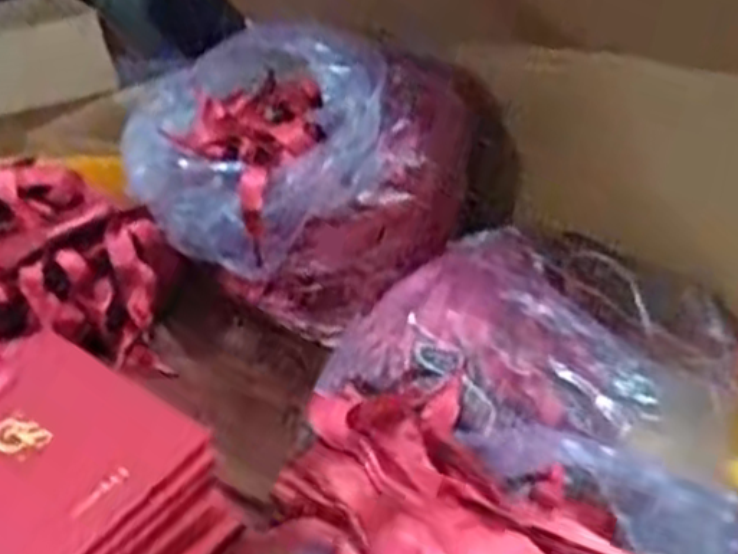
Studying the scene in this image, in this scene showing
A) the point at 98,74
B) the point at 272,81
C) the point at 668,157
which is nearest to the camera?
the point at 272,81

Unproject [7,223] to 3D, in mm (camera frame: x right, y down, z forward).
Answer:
(-314, -46, 908)

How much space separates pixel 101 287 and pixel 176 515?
29.7cm

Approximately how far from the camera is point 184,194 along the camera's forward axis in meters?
0.855

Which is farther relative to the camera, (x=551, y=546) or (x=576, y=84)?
(x=576, y=84)

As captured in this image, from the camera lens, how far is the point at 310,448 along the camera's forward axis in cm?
65.8

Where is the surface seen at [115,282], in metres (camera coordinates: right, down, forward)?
(-0.210, 0.005, 0.865)

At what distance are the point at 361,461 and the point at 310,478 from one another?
42mm

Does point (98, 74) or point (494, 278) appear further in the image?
point (98, 74)

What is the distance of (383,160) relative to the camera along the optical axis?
0.840 meters

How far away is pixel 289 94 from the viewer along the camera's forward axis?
0.973 m

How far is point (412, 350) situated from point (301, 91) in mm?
356

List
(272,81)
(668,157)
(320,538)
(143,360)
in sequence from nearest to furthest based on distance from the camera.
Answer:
(320,538), (143,360), (272,81), (668,157)

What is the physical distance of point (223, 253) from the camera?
2.809 ft

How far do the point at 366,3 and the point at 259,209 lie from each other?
309 millimetres

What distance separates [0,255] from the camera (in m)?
0.803

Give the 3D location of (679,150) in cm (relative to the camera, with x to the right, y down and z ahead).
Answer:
(34.6, -14.1, 114.8)

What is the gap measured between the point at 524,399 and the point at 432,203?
22.5 centimetres

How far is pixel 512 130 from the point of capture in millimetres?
987

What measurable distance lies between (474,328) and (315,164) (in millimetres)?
211

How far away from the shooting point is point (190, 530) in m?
0.628

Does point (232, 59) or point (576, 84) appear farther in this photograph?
point (232, 59)

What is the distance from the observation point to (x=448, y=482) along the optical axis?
57.1 centimetres
